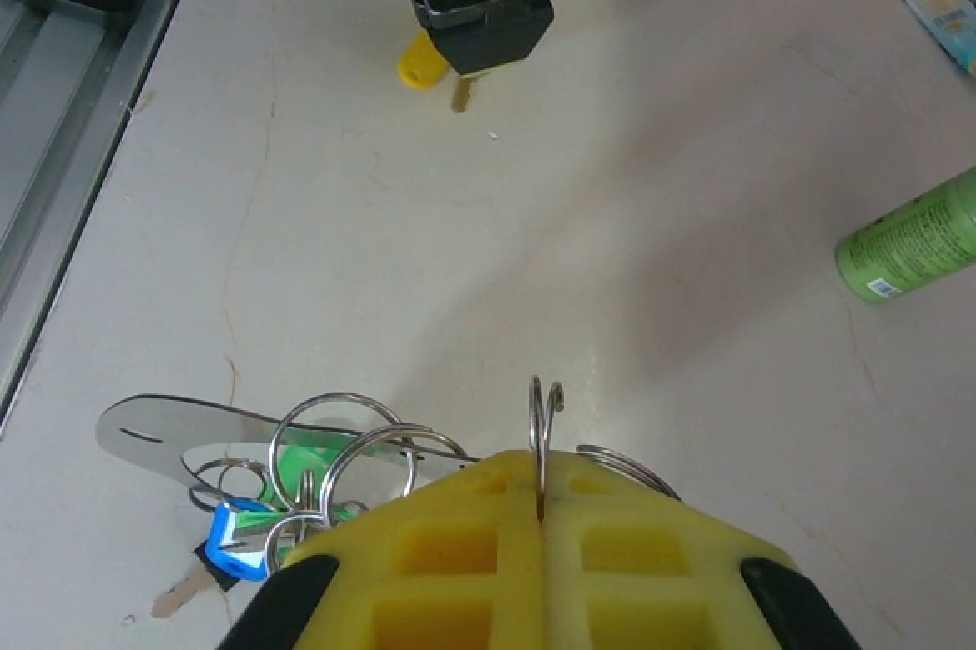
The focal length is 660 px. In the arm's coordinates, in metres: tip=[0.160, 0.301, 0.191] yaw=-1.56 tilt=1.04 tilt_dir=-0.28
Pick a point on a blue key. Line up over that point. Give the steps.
Blue key: pixel (234, 542)
Spot straight below the gripper: (323, 555)
Offset right in the image ≈ -0.032 m
Offset up in the image ≈ 0.000 m
Image right, in the arm's axes = (cos(yaw), sin(yaw)) = (cos(-1.56), sin(-1.56)) = (0.011, -1.000)
Image up, in the arm's axes = (-sin(yaw), cos(yaw)) = (1.000, 0.011)
Move = offset right * image right + offset up * image up = -0.032 * (0.011, -1.000) + 0.000 * (1.000, 0.011) = (0.000, 0.032) m
New position = tip + move = (0.160, 0.301) + (0.000, 0.032) = (0.160, 0.333) m
Distance to move = sqrt(0.000^2 + 0.032^2) = 0.032 m
Lined up to begin with (within 0.02 m)? 0.032 >= 0.02, so no
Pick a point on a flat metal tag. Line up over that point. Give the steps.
Flat metal tag: pixel (159, 430)
Spot straight below the gripper: (323, 555)
Offset right in the image ≈ -0.063 m
Offset up in the image ≈ 0.038 m
Image right, in the arm's axes = (cos(yaw), sin(yaw)) = (cos(-1.56), sin(-1.56)) = (0.011, -1.000)
Image up, in the arm's axes = (-sin(yaw), cos(yaw)) = (1.000, 0.011)
Move = offset right * image right + offset up * image up = -0.063 * (0.011, -1.000) + 0.038 * (1.000, 0.011) = (0.037, 0.063) m
New position = tip + move = (0.160, 0.301) + (0.037, 0.063) = (0.197, 0.364) m
Distance to move = sqrt(0.037^2 + 0.063^2) = 0.073 m
Lined up to begin with (within 0.02 m)? 0.073 >= 0.02, so no
